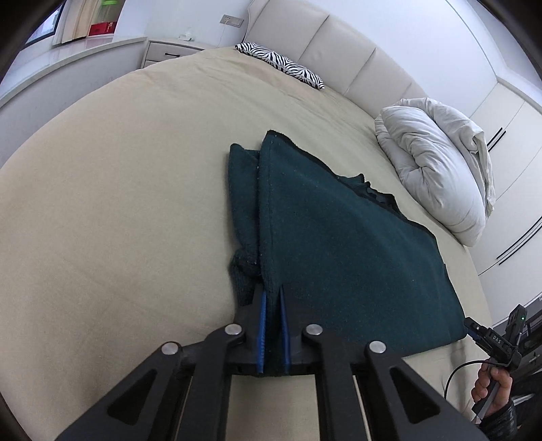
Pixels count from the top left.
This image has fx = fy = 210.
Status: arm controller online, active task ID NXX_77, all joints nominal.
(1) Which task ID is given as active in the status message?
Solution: The active task ID is NXX_77.
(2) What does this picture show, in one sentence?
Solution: A dark green piece of fabric lies on a bed with a beige sheet, with black robot grippers reaching it from the bottom and the right.
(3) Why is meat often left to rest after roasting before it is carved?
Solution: Resting helps the meat keep more of its juices when it is cut.
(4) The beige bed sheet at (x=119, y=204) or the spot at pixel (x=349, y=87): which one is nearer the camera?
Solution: The beige bed sheet at (x=119, y=204).
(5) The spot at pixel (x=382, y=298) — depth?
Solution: Approx. 17.9 cm.
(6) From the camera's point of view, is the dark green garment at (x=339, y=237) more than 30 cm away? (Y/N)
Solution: N.
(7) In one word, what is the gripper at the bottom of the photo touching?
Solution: Fabric
